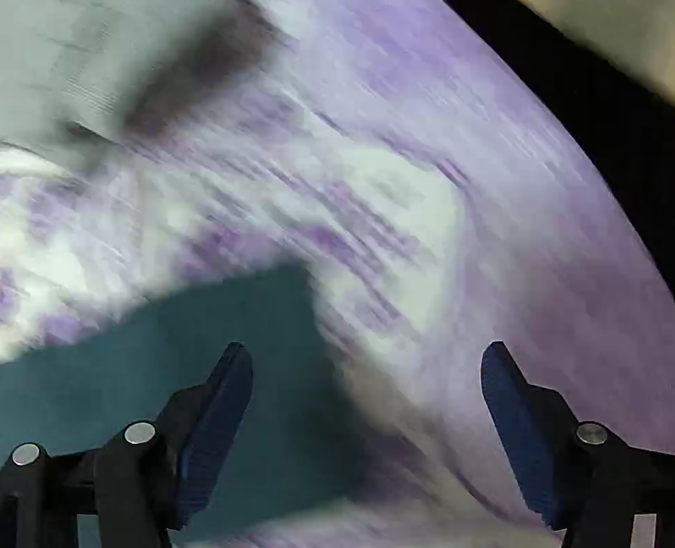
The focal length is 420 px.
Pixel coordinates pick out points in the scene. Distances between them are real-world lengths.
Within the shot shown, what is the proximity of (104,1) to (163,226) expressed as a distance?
143mm

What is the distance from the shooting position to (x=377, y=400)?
156mm

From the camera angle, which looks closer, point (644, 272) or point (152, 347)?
point (644, 272)

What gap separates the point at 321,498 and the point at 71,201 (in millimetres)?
218

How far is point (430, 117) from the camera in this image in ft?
0.615

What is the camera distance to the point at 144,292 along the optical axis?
0.189 metres

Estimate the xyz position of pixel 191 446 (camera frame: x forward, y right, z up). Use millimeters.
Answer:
(76, -30, -35)

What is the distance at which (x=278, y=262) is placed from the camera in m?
0.187

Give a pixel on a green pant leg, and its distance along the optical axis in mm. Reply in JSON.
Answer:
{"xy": [104, 378], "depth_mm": 172}

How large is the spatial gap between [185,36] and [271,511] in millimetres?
218

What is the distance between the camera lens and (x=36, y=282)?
7.86 inches

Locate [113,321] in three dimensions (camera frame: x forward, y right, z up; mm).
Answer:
(184, -109, -24)

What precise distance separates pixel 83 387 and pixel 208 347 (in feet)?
0.232

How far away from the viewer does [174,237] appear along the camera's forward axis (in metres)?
0.200

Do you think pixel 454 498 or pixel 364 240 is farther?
pixel 364 240

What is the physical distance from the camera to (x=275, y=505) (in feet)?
0.469

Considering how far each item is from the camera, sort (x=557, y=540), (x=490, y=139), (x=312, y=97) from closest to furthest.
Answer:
(x=557, y=540) < (x=490, y=139) < (x=312, y=97)

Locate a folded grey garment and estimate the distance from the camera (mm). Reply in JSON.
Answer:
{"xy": [84, 14], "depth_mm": 184}

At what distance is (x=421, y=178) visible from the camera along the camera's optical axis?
7.31 inches
